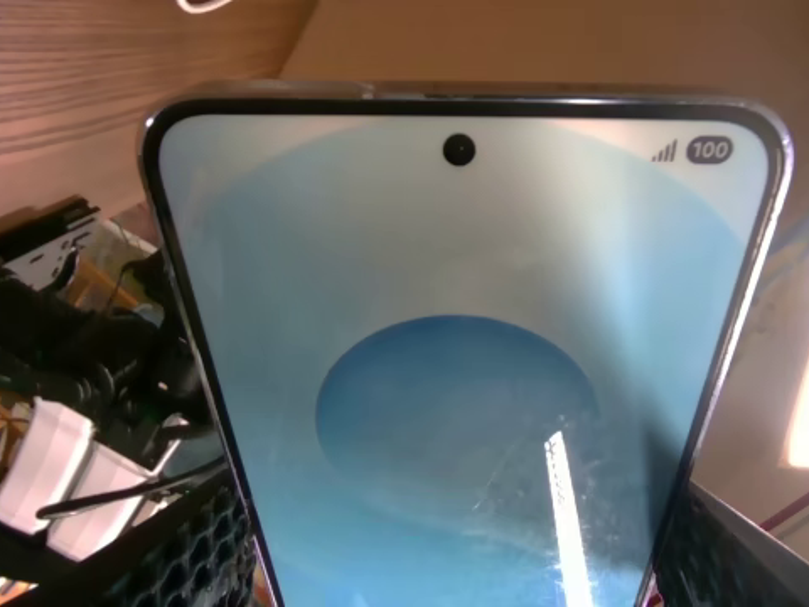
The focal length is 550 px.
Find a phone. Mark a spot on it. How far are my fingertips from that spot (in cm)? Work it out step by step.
Where the fingertips would meet: pixel (455, 499), depth ~ 9.5 cm
Phone: pixel (466, 262), depth ~ 6.7 cm
Forward = object depth - fingertip depth = 6.7 - 9.5 = -2.8 cm
Right of the fingertips ~ 0.2 cm
Down from the fingertips ~ -3.9 cm
Total distance = sqrt(forward**2 + right**2 + down**2) = sqrt((-2.8)**2 + 0.2**2 + (-3.9)**2) = 4.8 cm
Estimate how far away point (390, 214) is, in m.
0.065
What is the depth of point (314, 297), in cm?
7.1
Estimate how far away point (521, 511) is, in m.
0.089
